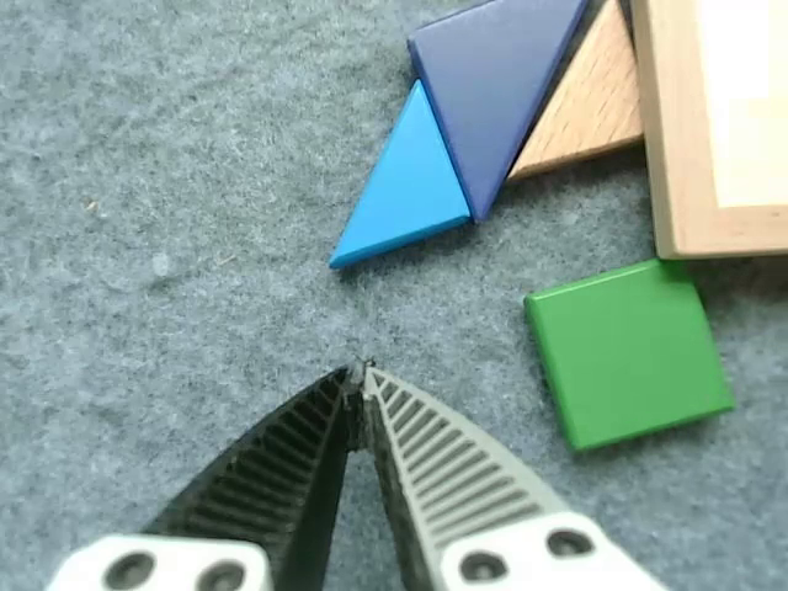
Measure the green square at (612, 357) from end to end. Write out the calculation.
Real size ≈ 3.5 cm
Endpoints: (547, 377), (708, 328)
Size in the image = √((708 - 547)² + (377 - 328)²) = 168 px
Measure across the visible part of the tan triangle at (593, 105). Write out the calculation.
Real size ≈ 2.1 cm
Endpoints: (557, 85), (641, 132)
Size in the image = √((641 - 557)² + (132 - 85)²) = 96 px
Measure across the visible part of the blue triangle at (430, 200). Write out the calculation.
Real size ≈ 2.4 cm
Endpoints: (371, 172), (468, 219)
Size in the image = √((468 - 371)² + (219 - 172)²) = 108 px
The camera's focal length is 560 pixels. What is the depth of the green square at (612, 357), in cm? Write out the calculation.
Distance = focal length · real size / size in the image = 560 · 3.5 / 168 = 11.7 cm
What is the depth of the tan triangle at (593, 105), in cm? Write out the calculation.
Distance = focal length · real size / size in the image = 560 · 2.1 / 96 = 12.2 cm
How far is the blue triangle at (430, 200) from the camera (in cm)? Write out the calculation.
Distance = focal length · real size / size in the image = 560 · 2.4 / 108 = 12.4 cm
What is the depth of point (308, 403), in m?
0.11
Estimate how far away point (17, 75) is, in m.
0.15
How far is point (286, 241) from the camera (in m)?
0.14
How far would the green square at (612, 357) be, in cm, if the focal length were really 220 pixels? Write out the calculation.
Distance = focal length · real size / size in the image = 220 · 3.5 / 168 = 4.6 cm
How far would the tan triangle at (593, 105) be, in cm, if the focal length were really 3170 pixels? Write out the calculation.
Distance = focal length · real size / size in the image = 3170 · 2.1 / 96 = 69.3 cm
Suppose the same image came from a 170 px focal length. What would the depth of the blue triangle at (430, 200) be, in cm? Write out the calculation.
Distance = focal length · real size / size in the image = 170 · 2.4 / 108 = 3.8 cm
